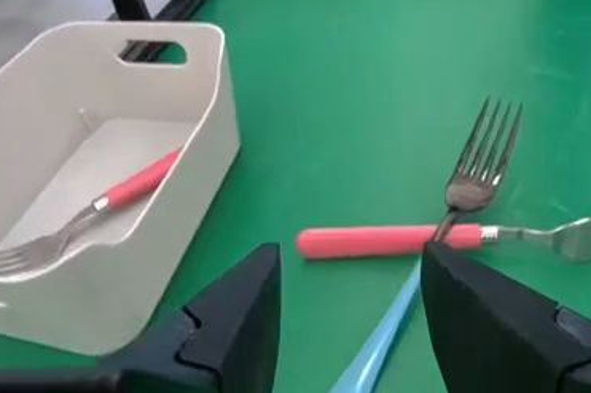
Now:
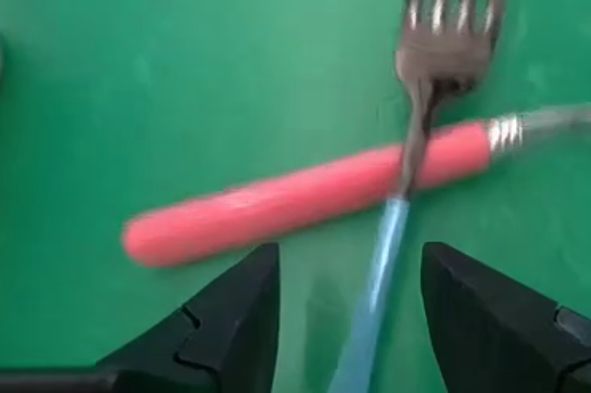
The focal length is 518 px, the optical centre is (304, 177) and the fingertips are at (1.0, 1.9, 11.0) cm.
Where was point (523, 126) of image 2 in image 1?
[499, 230]
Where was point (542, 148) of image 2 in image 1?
[507, 244]
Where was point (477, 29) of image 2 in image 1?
[488, 182]
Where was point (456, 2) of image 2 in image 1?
[481, 168]
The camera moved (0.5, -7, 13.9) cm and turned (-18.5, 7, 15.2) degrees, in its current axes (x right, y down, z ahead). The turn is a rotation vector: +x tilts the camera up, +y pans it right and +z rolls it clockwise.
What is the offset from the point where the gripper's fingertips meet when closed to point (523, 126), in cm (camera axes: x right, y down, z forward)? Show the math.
Match in image 1: (499, 230)
Lens distortion: small
Without the rotation = (499, 230) rotated by (18.5, -7, -15.2) degrees = (420, 18)
Parallax in y = 18 - 126 = -108 px
Pixels from centre = 18 - 177 = -159 px
Depth = (focal length · move down - pixels from centre · move ahead) / parallax = (518 · (-7) - (-159) · 13.9) / (-108) = (-3626 - (-2210.1)) / (-108) = -1415.9 / (-108) = 13.1 cm
Right of the camera = (x - centre x) · depth / focal length = (523 - 304) · 13.1 / 518 = 5.5 cm
Down from the camera = (y - centre y) · depth / focal length = (126 - 177) · 13.1 / 518 = -1.3 cm
Offset = (right, down, depth) - fingertips = (5.5, -1.3, 13.1) - (1.0, 1.9, 11.0) = (4.5, -3.2, 2.1) cm
Would closing now pinch that exact spot? no
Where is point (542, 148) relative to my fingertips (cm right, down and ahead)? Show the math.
Match in image 1: (507, 244)
Lens distortion: small
Without the rotation = (507, 244) rotated by (18.5, -7, -15.2) degrees = (430, 30)
Parallax in y = 30 - 148 = -118 px
Pixels from centre = 30 - 177 = -147 px
Depth = (focal length · move down - pixels from centre · move ahead) / parallax = (518 · (-7) - (-147) · 13.9) / (-118) = (-3626 - (-2043.3)) / (-118) = -1582.7 / (-118) = 13.4 cm
Right of the camera = (x - centre x) · depth / focal length = (542 - 304) · 13.4 / 518 = 6.2 cm
Down from the camera = (y - centre y) · depth / focal length = (148 - 177) · 13.4 / 518 = -0.8 cm
Offset = (right, down, depth) - fingertips = (6.2, -0.8, 13.4) - (1.0, 1.9, 11.0) = (5.2, -2.7, 2.4) cm
Would closing now pinch that exact spot? no
